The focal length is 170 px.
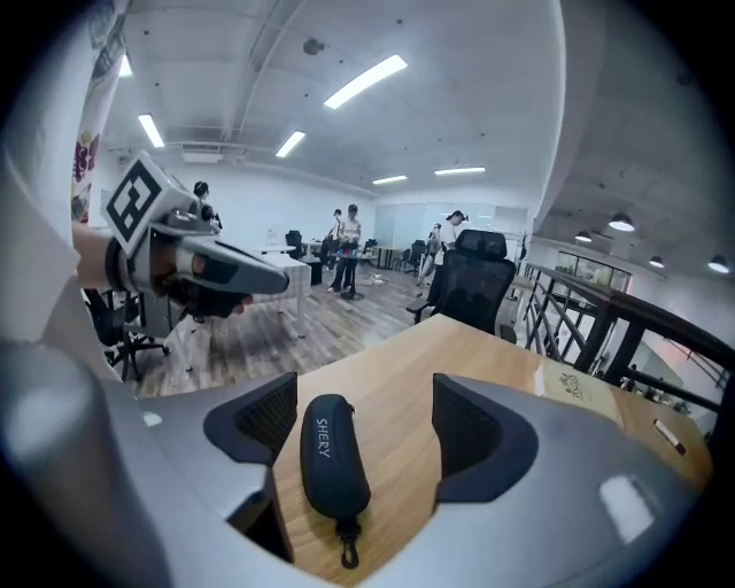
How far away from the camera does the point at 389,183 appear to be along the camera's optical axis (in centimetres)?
553.4

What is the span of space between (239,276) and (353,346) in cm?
165.8

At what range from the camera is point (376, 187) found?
19.388ft

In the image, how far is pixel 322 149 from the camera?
412.4 centimetres

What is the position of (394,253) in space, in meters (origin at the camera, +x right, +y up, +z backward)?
(0.965, 1.298, -5.799)

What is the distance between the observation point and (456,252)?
116.3 centimetres

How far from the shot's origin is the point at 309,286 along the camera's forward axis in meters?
1.518

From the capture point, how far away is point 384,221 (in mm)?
5958

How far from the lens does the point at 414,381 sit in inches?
12.78

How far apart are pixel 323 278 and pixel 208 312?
4037mm

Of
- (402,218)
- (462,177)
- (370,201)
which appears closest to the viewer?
(462,177)

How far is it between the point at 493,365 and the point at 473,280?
888mm

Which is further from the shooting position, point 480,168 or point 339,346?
point 480,168

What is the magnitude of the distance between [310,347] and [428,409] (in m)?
1.527

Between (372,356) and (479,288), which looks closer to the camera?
(372,356)

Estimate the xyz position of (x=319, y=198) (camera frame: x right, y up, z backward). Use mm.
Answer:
(-1524, 3055, -5179)

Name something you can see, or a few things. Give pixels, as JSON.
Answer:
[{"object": "dark metal railing", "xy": [586, 316]}, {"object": "black zip case", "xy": [333, 454]}]

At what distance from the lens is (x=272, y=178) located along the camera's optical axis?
4053mm
